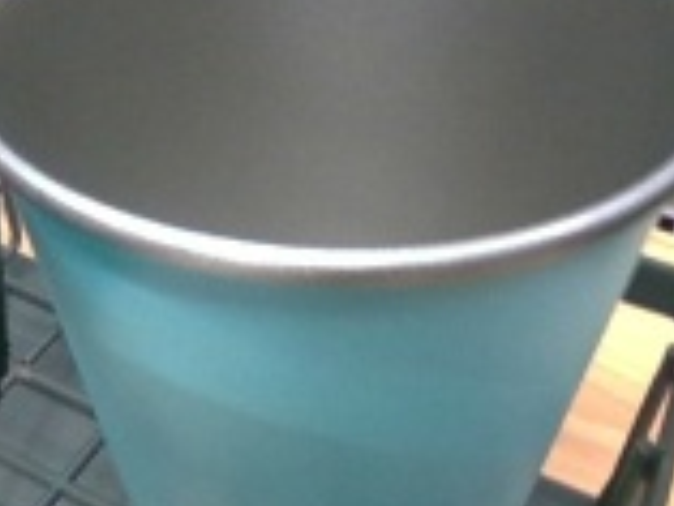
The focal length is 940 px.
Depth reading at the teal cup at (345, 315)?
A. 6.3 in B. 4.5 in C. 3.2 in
C.
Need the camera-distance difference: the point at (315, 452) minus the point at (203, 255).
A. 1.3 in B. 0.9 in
B.
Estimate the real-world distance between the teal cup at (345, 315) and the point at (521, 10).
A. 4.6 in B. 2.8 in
B.
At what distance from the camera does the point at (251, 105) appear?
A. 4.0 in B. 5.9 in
B.
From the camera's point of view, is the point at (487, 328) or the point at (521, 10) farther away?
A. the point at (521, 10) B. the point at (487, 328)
A.
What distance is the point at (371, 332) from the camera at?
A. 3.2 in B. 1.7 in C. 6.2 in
A.
